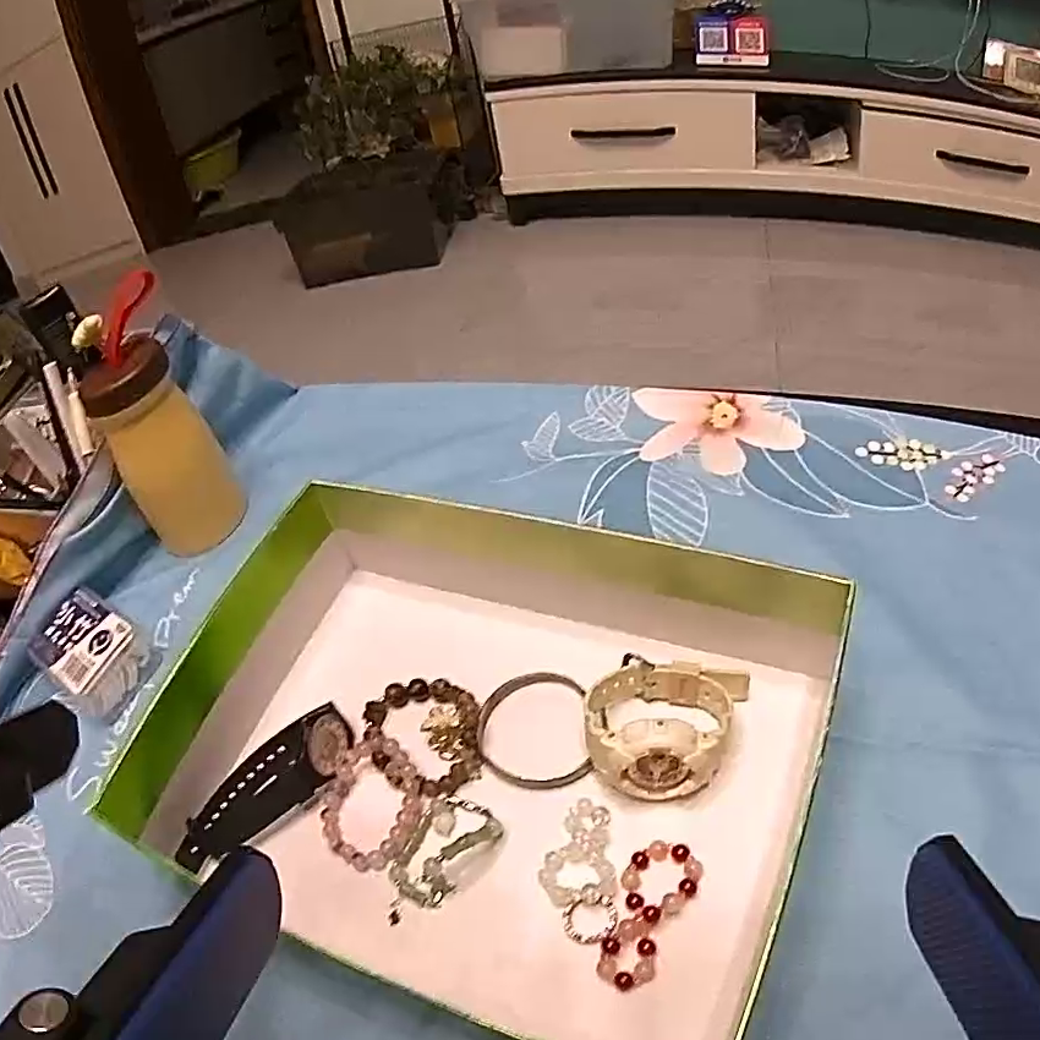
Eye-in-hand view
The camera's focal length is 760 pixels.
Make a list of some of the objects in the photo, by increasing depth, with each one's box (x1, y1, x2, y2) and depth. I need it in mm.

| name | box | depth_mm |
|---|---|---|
| red bead bracelet | [596, 841, 704, 992] | 283 |
| white wristwatch | [585, 659, 750, 801] | 306 |
| pink bead bracelet | [319, 732, 428, 872] | 344 |
| yellow bottle | [80, 334, 247, 555] | 404 |

